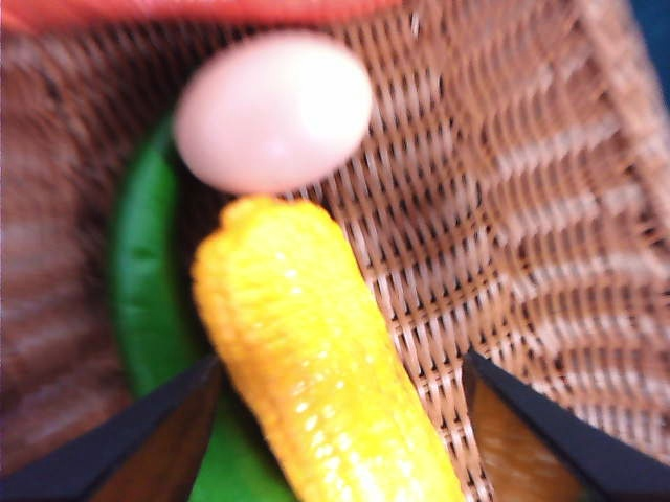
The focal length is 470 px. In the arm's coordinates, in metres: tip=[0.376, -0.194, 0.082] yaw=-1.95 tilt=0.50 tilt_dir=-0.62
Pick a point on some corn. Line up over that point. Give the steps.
Corn: at (296, 326)
Going straight down, the gripper lands at: (344, 363)
Offset right in the image ≈ -0.013 m
Offset up in the image ≈ 0.010 m
Image right, in the arm's axes = (cos(yaw), sin(yaw)) = (cos(-1.95), sin(-1.95)) = (-0.370, -0.929)
Image up, in the arm's axes = (-sin(yaw), cos(yaw)) = (0.929, -0.370)
Move = offset right × image right + offset up × image up = -0.013 × (-0.370, -0.929) + 0.010 × (0.929, -0.370) = (0.014, 0.008) m
New position = tip + move = (0.376, -0.194) + (0.014, 0.008) = (0.390, -0.186) m
Length of the move = √(0.014² + 0.008²) = 0.016 m
Lined up before moving (within 0.02 m)? 0.016 < 0.02, so yes
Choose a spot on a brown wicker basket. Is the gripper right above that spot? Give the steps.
Brown wicker basket: at (500, 199)
Going straight down, the gripper lands at: (344, 363)
Offset right in the image ≈ 0.067 m
Offset up in the image ≈ 0.057 m
Image right, in the arm's axes = (cos(yaw), sin(yaw)) = (cos(-1.95), sin(-1.95)) = (-0.370, -0.929)
Image up, in the arm's axes = (-sin(yaw), cos(yaw)) = (0.929, -0.370)
Move = offset right × image right + offset up × image up = 0.067 × (-0.370, -0.929) + 0.057 × (0.929, -0.370) = (0.028, -0.083) m
New position = tip + move = (0.376, -0.194) + (0.028, -0.083) = (0.404, -0.277) m
Length of the move = √(0.028² + (-0.083)²) = 0.088 m
Lined up (within 0.02 m)? 0.088 ≥ 0.02, so no
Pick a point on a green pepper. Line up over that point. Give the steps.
Green pepper: at (159, 337)
Going straight down, the gripper lands at: (344, 363)
Offset right in the image ≈ -0.051 m
Offset up in the image ≈ 0.007 m
Image right, in the arm's axes = (cos(yaw), sin(yaw)) = (cos(-1.95), sin(-1.95)) = (-0.370, -0.929)
Image up, in the arm's axes = (-sin(yaw), cos(yaw)) = (0.929, -0.370)
Move = offset right × image right + offset up × image up = -0.051 × (-0.370, -0.929) + 0.007 × (0.929, -0.370) = (0.025, 0.045) m
New position = tip + move = (0.376, -0.194) + (0.025, 0.045) = (0.401, -0.149) m
Length of the move = √(0.025² + 0.045²) = 0.051 m
Lined up before moving (within 0.02 m)? 0.051 ≥ 0.02, so no
